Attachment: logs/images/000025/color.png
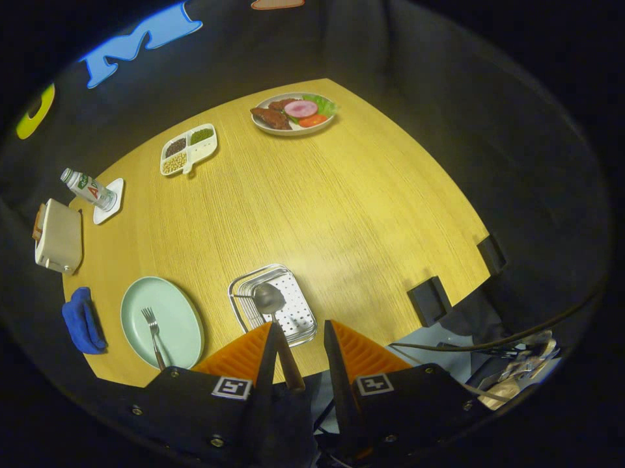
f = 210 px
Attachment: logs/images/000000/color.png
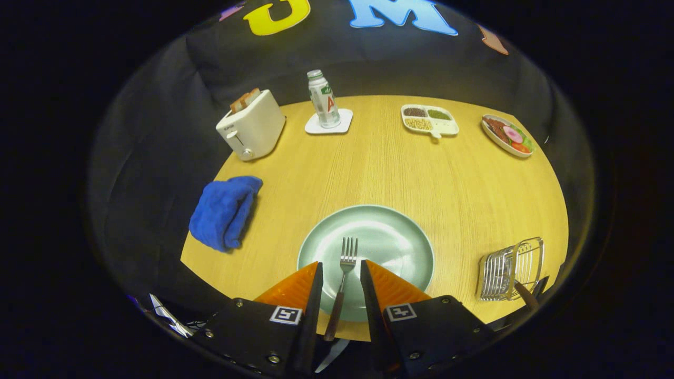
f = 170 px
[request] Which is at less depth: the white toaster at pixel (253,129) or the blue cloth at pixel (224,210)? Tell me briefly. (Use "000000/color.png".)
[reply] The blue cloth.
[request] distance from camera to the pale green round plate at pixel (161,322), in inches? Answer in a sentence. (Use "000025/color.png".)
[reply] Its depth is about 10.6 in.
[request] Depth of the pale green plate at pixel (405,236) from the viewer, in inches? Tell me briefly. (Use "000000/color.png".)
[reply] Approximately 9.5 in.
